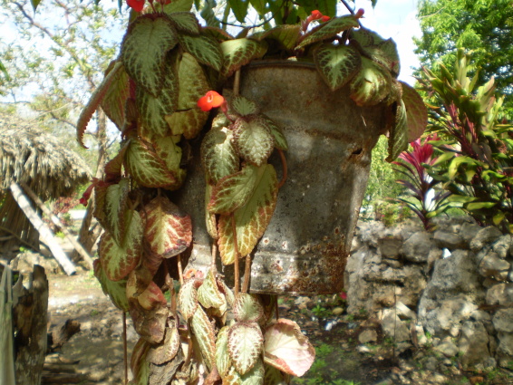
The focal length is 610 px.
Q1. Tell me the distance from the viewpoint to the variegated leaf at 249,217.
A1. 705 mm.

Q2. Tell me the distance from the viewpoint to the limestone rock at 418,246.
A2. 3159 mm.

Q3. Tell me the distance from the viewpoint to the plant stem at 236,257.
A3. 697 mm.

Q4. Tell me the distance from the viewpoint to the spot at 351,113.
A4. 731 mm.

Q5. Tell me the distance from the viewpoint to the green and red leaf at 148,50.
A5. 687 mm.

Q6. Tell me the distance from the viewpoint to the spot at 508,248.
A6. 2449 mm.

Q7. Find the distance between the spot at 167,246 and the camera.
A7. 724 mm.

